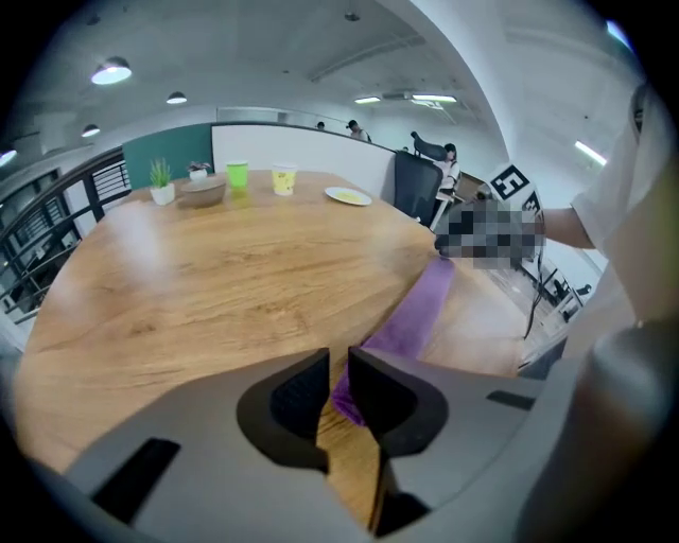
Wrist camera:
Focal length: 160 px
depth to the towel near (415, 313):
18.1 centimeters
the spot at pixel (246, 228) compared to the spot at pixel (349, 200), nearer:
the spot at pixel (246, 228)
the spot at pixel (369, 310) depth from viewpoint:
19.0 centimeters
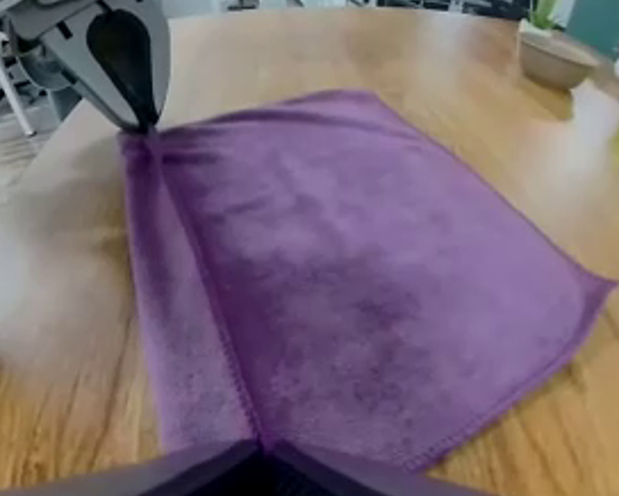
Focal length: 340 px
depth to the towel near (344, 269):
17.9 centimeters
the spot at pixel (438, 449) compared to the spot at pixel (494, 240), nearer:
the spot at pixel (438, 449)
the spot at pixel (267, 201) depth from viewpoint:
21.5 centimeters
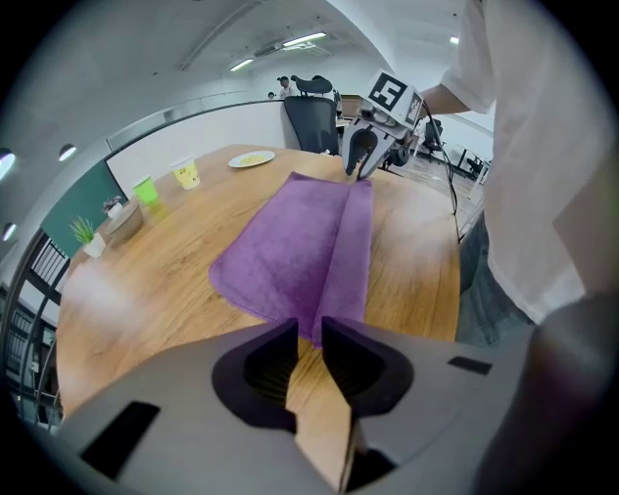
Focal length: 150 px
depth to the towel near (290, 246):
19.8 centimeters
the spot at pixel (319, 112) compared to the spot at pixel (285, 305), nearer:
the spot at pixel (285, 305)
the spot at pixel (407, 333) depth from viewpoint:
12.4 centimeters
